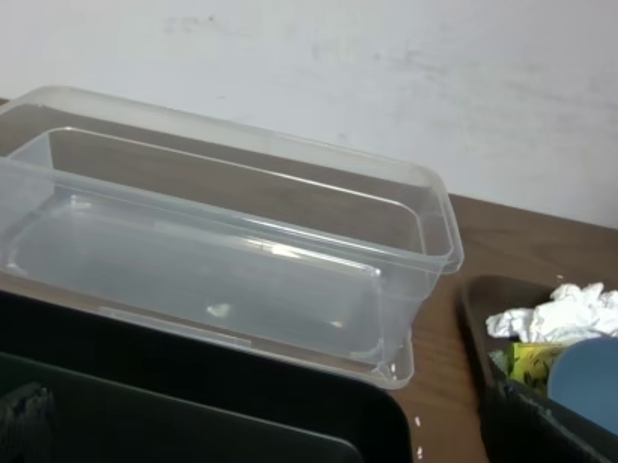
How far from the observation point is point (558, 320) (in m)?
0.383

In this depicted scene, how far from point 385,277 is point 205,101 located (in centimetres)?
38.5

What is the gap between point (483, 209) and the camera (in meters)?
0.611

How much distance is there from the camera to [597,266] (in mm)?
548

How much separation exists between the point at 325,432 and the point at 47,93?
1.067 ft

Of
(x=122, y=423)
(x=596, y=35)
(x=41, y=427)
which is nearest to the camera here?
(x=41, y=427)

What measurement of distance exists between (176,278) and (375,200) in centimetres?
16.7

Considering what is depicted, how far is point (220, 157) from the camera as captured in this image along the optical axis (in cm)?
39.1

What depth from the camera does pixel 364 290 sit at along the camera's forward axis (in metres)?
0.304

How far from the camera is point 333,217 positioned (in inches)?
15.84

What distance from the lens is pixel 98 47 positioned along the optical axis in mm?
557

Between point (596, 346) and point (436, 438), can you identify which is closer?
point (436, 438)

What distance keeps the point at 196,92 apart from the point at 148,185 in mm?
215

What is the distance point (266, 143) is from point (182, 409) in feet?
0.676

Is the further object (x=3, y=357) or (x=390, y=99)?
(x=390, y=99)

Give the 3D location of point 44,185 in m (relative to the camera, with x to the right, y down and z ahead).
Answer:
(-0.162, -0.028, 0.286)

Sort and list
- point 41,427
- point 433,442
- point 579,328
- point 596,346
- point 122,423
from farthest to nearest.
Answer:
point 579,328 → point 596,346 → point 433,442 → point 122,423 → point 41,427

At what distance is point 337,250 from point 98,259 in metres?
0.159

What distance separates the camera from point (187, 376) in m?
0.274

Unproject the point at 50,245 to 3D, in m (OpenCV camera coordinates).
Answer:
(-0.175, 0.010, 0.315)

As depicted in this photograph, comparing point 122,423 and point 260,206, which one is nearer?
point 122,423

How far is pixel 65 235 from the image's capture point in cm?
30.8

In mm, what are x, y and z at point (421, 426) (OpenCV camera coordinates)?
(70, 122, 310)
